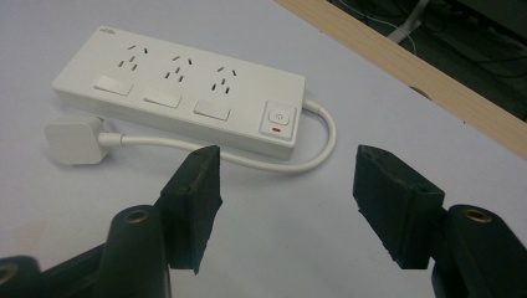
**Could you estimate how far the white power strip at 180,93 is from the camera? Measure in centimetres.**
around 24.2 centimetres

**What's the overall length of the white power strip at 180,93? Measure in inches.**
around 8.4 inches

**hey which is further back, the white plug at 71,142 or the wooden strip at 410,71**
the wooden strip

